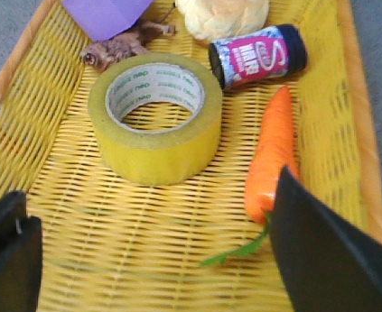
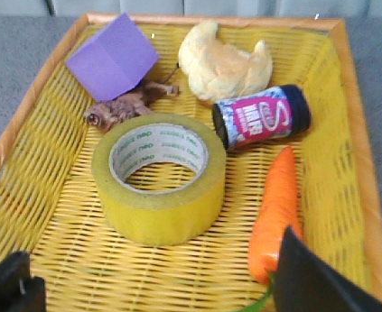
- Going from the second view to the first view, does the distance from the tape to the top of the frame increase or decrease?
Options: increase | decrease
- decrease
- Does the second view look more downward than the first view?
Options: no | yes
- no
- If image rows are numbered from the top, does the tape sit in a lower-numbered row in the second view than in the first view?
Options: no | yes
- no
